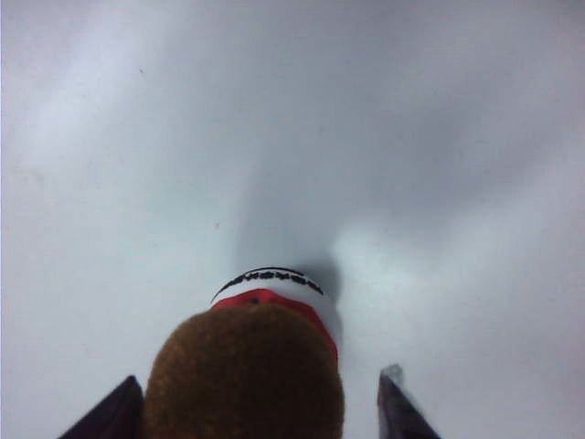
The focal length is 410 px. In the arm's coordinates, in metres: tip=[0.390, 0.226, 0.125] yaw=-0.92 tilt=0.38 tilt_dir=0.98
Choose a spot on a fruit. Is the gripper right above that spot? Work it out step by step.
Fruit: pixel (245, 375)
Where the gripper would land: (258, 380)
Error right in the picture ≈ 0.000 m
Error up in the picture ≈ 0.009 m
Picture right, in the arm's axes = (cos(yaw), sin(yaw)) = (cos(-0.92), sin(-0.92)) = (0.606, -0.796)
Picture up, in the arm's axes = (-sin(yaw), cos(yaw)) = (0.796, 0.606)
Move = error right * picture right + error up * picture up = 0.000 * (0.606, -0.796) + 0.009 * (0.796, 0.606) = (0.007, 0.005) m
New position = tip + move = (0.390, 0.226) + (0.007, 0.005) = (0.397, 0.231) m
Length of the move = sqrt(0.007^2 + 0.005^2) = 0.009 m
Lined up (within 0.02 m)? 0.009 < 0.02, so yes
